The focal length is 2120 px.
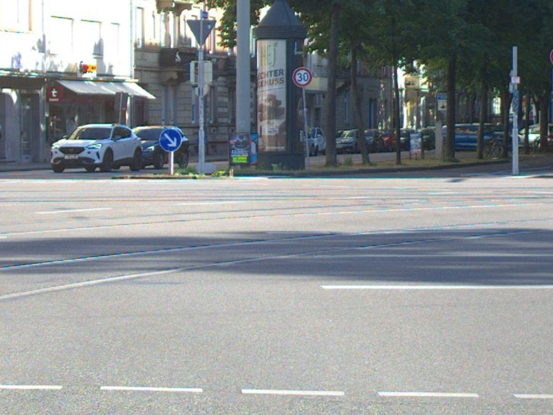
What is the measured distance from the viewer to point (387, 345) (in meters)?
13.2

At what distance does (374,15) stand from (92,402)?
6372 cm

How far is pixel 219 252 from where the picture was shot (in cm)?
2069

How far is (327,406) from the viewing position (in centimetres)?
1058

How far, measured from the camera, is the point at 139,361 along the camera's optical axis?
1220 cm

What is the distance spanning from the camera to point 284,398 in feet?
35.5

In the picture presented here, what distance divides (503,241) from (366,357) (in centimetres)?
1032

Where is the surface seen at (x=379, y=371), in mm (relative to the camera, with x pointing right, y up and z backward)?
(585, -922, -12039)

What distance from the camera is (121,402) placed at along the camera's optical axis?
1052 cm

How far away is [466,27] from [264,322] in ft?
200

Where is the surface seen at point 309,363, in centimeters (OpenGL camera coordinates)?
(19, -89, -1230)

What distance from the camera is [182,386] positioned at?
36.5 feet

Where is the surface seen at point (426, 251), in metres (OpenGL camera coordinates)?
(1.48, -0.43, -21.01)

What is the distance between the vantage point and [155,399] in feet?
34.5

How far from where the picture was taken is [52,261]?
19583mm
